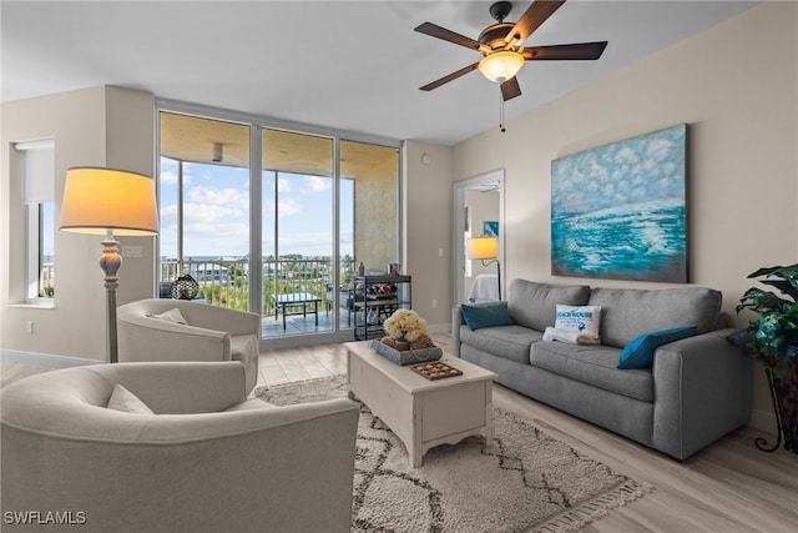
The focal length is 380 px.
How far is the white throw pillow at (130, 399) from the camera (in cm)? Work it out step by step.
Edge pixels: (107, 403), (154, 413)
Real size ≈ 14.3 cm
Size in pixels = √((154 − 107)² + (413 − 403)²) = 48 px
Depth = focal length × real size / size in pixels = 380 × 14.3 / 48 = 113.2 cm
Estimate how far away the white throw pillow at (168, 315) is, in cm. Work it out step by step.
Edge pixels: (148, 315), (188, 323)
Real size ≈ 30.2 cm
Size in pixels = √((188 − 148)² + (323 − 315)²) = 41 px
Depth = focal length × real size / size in pixels = 380 × 30.2 / 41 = 279.9 cm
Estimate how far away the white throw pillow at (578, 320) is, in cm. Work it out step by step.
Edge pixels: (555, 320), (600, 320)
Real size ≈ 35.9 cm
Size in pixels = 600 − 555 = 45 px
Depth = focal length × real size / size in pixels = 380 × 35.9 / 45 = 303.2 cm
